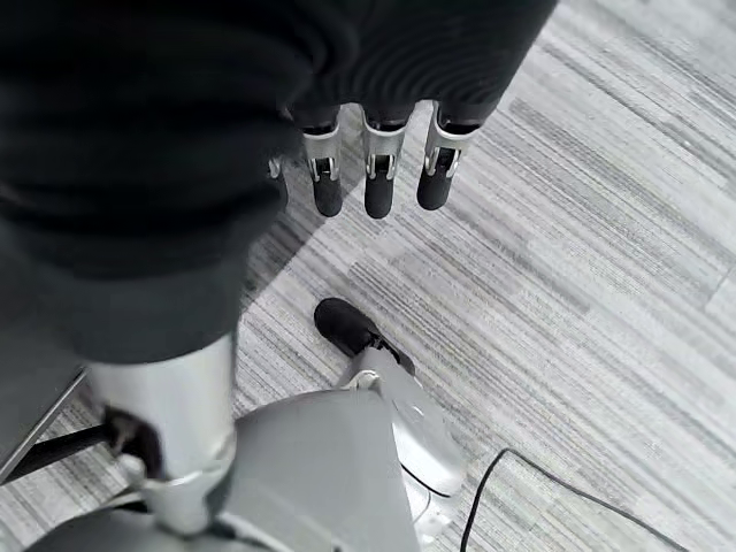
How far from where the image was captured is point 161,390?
7.0 cm

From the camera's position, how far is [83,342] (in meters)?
0.062

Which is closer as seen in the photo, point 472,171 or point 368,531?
point 368,531

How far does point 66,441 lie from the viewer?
1.510 ft

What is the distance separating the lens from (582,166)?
0.584 m

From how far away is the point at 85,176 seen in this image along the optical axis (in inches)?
1.88

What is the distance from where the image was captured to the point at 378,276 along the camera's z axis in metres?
0.578

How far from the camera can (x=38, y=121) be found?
0.043 m

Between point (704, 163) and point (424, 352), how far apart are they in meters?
0.541

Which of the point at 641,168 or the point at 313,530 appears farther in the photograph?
the point at 641,168

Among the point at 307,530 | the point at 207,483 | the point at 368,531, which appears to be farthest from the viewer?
the point at 368,531

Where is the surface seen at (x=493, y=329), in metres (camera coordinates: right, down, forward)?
(0.220, 0.056, 0.560)

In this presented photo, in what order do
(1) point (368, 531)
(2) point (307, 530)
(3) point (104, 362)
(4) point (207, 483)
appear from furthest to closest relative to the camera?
(1) point (368, 531)
(2) point (307, 530)
(4) point (207, 483)
(3) point (104, 362)

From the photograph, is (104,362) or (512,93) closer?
(104,362)

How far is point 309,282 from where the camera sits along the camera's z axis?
1.920 feet

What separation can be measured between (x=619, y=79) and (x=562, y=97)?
0.097 meters

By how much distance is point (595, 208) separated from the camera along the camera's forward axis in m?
0.575

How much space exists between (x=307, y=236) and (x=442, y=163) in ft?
1.516

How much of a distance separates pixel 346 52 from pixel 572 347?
0.603m

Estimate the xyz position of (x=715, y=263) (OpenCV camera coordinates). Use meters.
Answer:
(0.563, -0.045, 0.557)

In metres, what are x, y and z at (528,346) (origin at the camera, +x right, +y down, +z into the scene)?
(0.270, 0.082, 0.555)

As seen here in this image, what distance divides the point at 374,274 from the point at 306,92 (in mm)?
510

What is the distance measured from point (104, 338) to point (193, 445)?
0.118 feet
